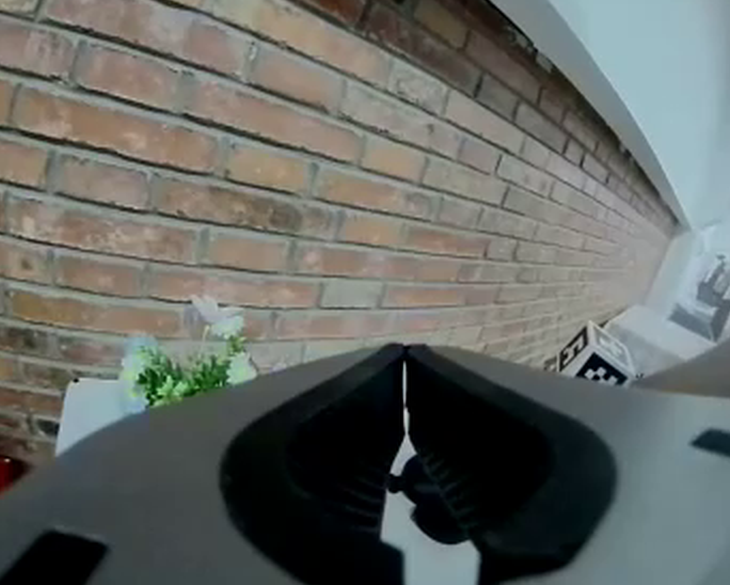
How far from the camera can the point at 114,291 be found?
368 mm

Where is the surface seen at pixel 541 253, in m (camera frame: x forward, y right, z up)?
(0.818, 0.486, 0.089)

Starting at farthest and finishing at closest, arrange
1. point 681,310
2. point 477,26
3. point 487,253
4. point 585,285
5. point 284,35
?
point 681,310, point 585,285, point 487,253, point 477,26, point 284,35

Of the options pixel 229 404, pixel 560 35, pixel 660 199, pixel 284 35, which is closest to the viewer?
pixel 229 404

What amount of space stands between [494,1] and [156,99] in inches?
18.93

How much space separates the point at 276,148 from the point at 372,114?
0.473 ft

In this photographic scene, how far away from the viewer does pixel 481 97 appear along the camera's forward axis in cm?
46.2

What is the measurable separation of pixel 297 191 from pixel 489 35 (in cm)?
42.3

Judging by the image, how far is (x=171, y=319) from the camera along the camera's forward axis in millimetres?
425

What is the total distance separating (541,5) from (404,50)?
21.2 centimetres

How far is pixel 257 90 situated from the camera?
316 mm

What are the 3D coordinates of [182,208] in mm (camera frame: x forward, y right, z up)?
(355, -222, 90)

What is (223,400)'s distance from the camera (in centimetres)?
8.3

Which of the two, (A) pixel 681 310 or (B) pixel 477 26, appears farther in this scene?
(A) pixel 681 310

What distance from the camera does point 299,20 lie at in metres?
0.285

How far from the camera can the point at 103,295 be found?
36.4cm

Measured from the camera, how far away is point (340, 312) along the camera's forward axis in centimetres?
56.1

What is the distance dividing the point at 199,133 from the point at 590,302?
61.07 inches

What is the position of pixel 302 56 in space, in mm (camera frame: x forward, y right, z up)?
(313, -83, 276)

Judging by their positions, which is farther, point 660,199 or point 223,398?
point 660,199

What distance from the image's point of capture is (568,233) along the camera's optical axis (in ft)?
2.824

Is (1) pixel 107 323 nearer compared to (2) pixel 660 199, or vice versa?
(1) pixel 107 323

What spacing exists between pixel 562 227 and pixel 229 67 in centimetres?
90.9
